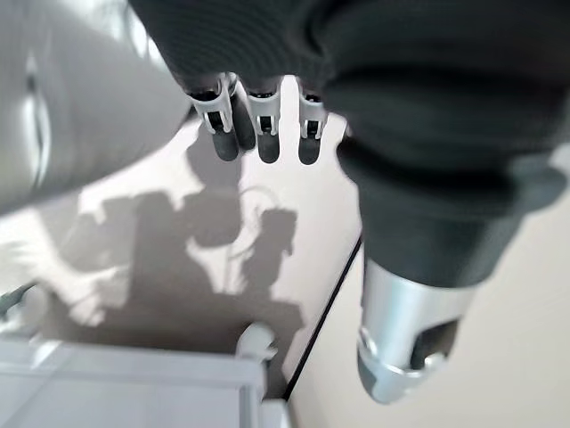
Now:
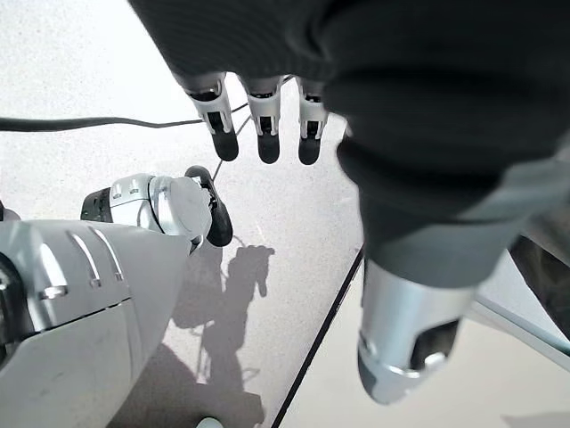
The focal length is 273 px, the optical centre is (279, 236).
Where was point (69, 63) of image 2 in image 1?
out of view
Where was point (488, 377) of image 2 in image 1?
[554, 236]
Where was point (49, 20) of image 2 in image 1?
out of view
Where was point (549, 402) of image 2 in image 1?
out of view
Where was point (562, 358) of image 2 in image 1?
out of view
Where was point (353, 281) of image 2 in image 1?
hidden
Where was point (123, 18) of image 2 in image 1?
out of view
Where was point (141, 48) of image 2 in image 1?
out of view
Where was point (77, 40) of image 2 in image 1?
out of view
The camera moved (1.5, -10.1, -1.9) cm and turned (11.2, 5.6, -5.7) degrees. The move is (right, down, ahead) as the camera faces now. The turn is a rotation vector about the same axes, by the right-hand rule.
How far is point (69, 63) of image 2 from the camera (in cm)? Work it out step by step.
In image 1: out of view, so can't triangulate
Depth ≈ 60.3 cm
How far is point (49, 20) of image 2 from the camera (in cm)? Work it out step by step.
In image 1: out of view, so can't triangulate
Depth ≈ 58.1 cm
